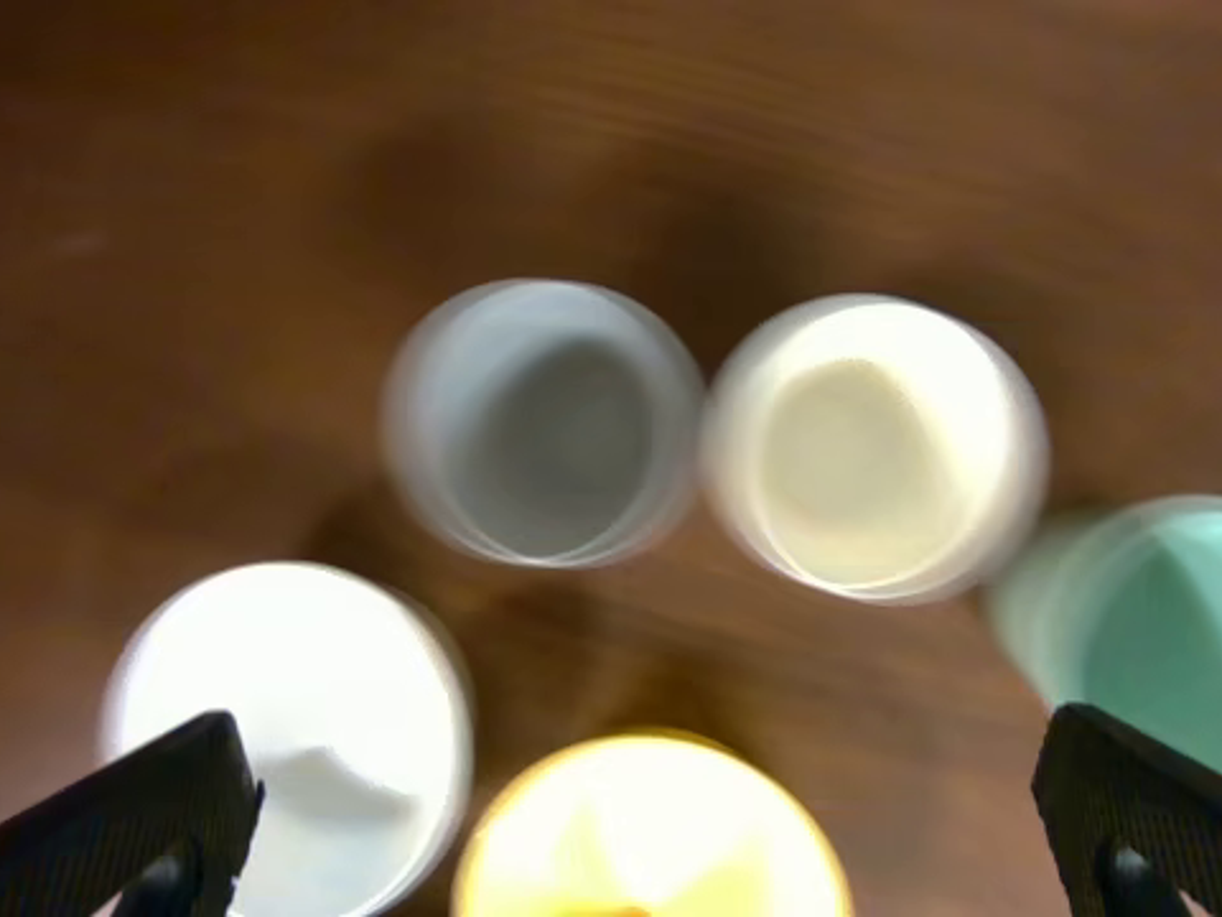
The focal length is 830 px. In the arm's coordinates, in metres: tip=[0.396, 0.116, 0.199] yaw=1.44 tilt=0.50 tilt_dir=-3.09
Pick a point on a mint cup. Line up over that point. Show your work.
Mint cup: at (1187, 620)
Going straight down, the gripper lands at: (708, 572)
Gap right in the picture ≈ 0.158 m
Gap up in the picture ≈ -0.011 m
Picture right, in the arm's axes = (cos(yaw), sin(yaw)) = (cos(1.44), sin(1.44)) = (0.130, 0.991)
Picture up, in the arm's axes = (-sin(yaw), cos(yaw)) = (-0.991, 0.130)
Move = gap right × picture right + gap up × picture up = 0.158 × (0.130, 0.991) + (-0.011) × (-0.991, 0.130) = (0.031, 0.155) m
Target = tip + move = (0.396, 0.116) + (0.031, 0.155) = (0.427, 0.271) m
Distance to move = √(0.031² + 0.155²) = 0.158 m
Lined up before moving (within 0.02 m)? 0.158 ≥ 0.02, so no
